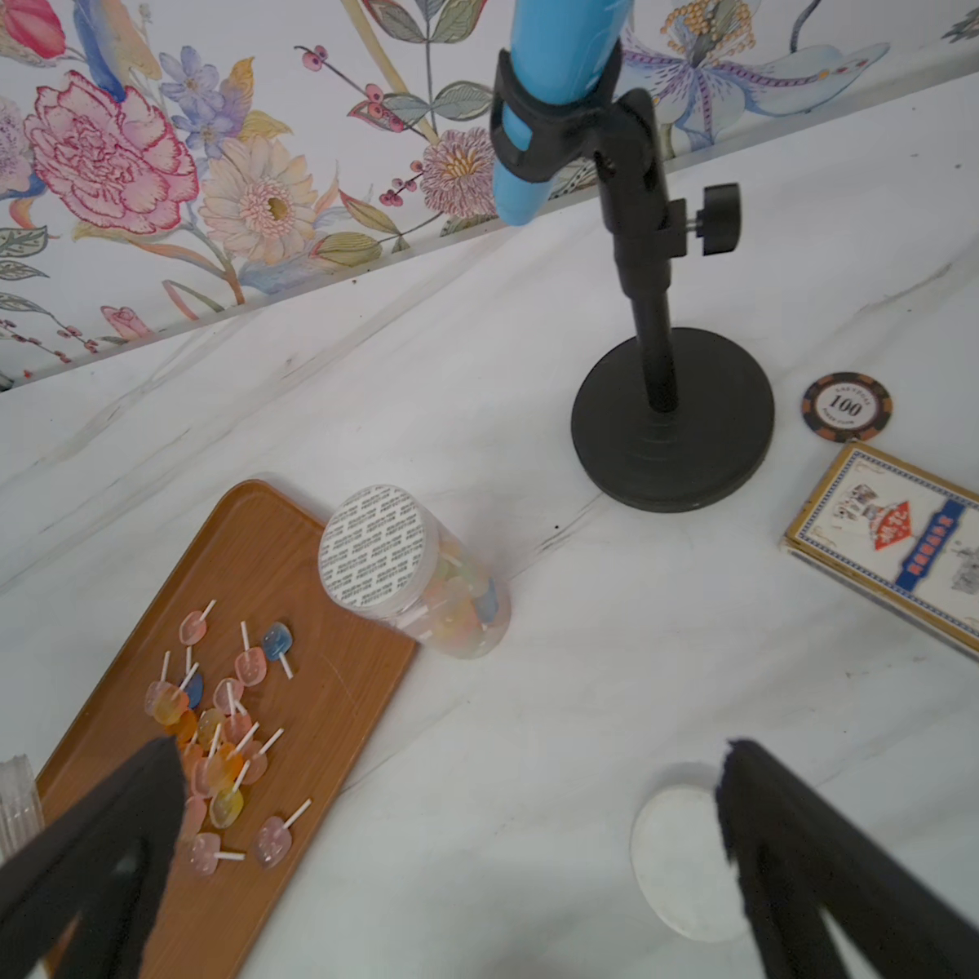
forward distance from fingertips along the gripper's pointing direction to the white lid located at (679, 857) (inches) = 3.2
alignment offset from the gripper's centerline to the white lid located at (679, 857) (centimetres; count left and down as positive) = -9.9, 16.1
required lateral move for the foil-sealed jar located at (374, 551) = left
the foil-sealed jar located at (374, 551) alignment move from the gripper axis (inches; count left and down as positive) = 1.4, 1.8
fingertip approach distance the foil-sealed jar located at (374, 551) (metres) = 0.133
